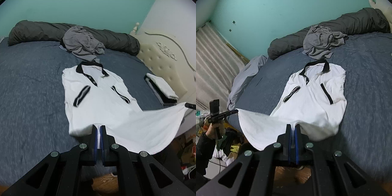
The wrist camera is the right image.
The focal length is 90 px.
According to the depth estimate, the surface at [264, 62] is 1.6 m from the camera.
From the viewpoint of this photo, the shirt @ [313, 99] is 0.5 m away.
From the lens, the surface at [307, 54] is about 0.9 m away.
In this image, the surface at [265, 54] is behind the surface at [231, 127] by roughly 0.3 m.
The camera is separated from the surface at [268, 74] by 1.1 m.
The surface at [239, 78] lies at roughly 1.5 m from the camera.
